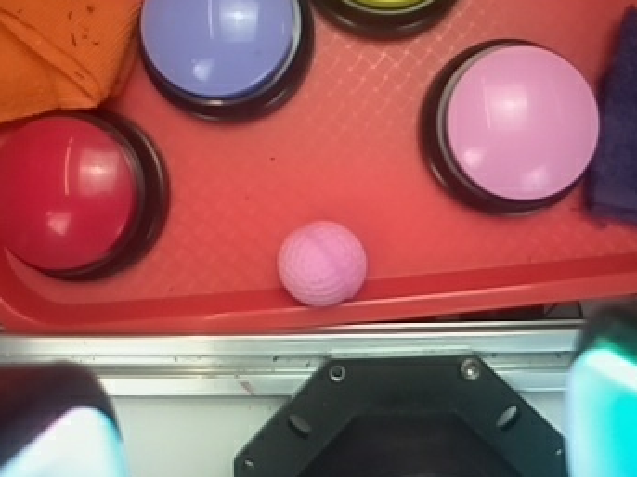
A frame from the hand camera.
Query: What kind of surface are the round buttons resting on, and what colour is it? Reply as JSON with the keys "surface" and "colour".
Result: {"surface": "tray", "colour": "red"}
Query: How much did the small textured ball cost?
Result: Can't tell from the photo.
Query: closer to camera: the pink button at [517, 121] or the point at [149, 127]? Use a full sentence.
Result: In the comparison between the pink button at [517, 121] and the point at [149, 127], the closer to the camera is the pink button at [517, 121].
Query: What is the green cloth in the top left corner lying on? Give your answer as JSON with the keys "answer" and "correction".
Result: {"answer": "the tray", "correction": "the cloth in the top left corner is orange, not green"}
